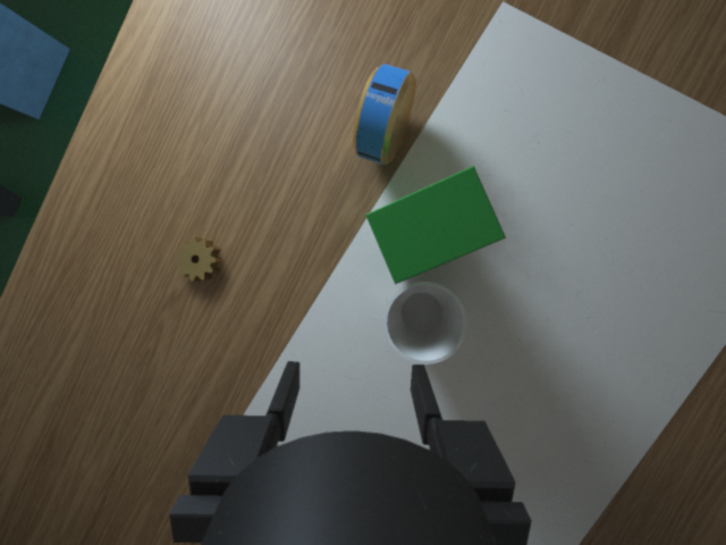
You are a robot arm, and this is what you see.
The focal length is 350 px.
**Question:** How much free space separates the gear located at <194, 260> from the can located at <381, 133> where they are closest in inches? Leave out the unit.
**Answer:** 7.5

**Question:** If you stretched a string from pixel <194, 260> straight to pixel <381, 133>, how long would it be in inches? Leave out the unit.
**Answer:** 10.0

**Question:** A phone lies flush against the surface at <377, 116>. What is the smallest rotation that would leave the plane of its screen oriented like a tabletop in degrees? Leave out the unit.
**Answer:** 23

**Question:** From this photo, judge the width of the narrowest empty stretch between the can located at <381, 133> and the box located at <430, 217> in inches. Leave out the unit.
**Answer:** 2.6

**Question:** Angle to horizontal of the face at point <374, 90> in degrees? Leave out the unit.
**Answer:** 4

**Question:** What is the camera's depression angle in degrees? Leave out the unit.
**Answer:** 82

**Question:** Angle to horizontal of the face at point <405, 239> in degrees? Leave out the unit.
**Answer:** 0

